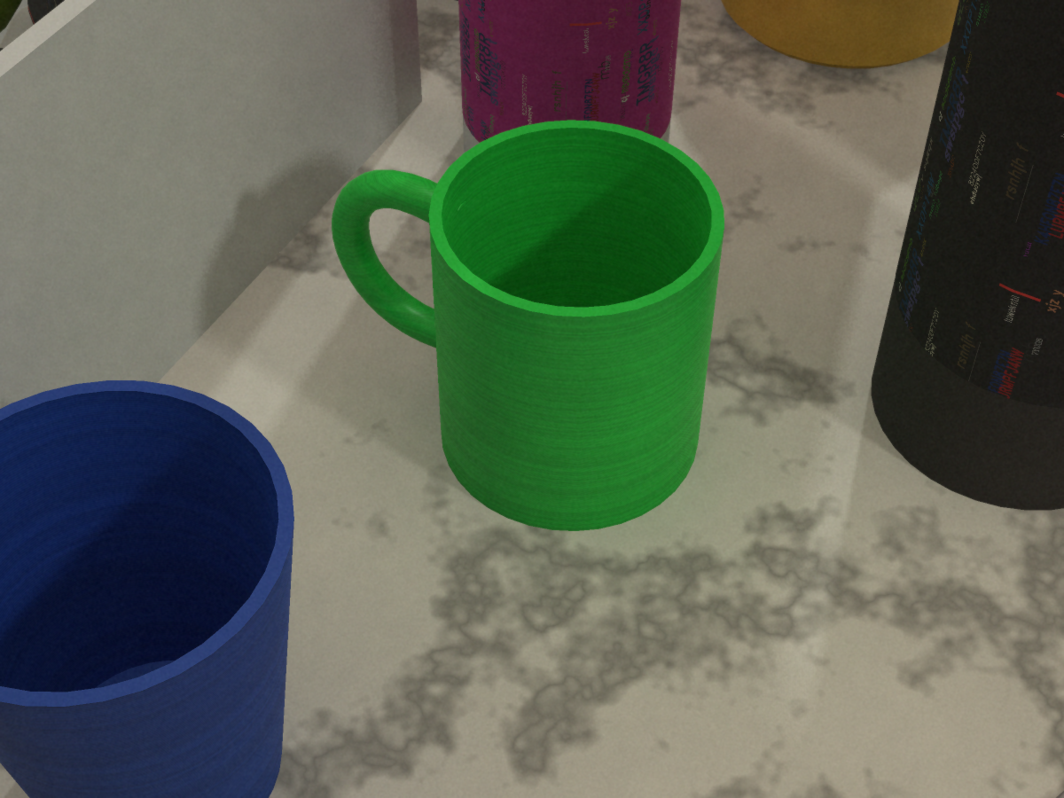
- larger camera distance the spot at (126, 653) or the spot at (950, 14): The spot at (950, 14)
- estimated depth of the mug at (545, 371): 14.9 in
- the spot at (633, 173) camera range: 16.4 in
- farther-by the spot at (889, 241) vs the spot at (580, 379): 4.7 in
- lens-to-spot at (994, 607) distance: 16.0 in
